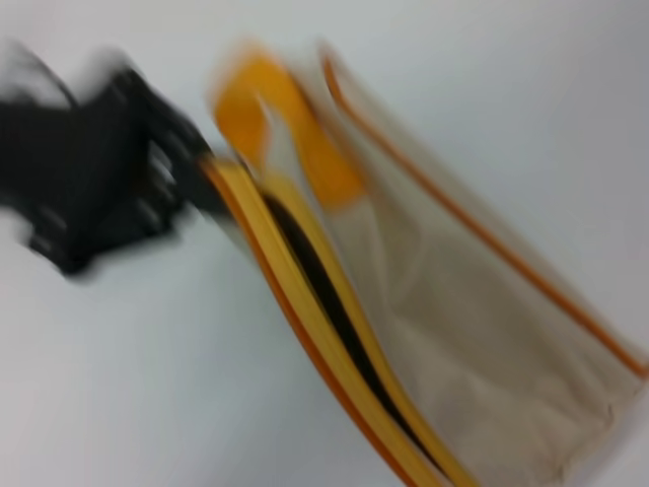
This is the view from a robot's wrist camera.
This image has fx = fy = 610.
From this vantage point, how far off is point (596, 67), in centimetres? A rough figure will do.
35
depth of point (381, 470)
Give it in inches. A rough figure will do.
12
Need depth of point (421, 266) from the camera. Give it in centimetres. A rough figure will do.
33
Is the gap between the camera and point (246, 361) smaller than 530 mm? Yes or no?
yes
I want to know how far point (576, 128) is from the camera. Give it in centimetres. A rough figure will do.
35
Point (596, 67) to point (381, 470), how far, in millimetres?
253
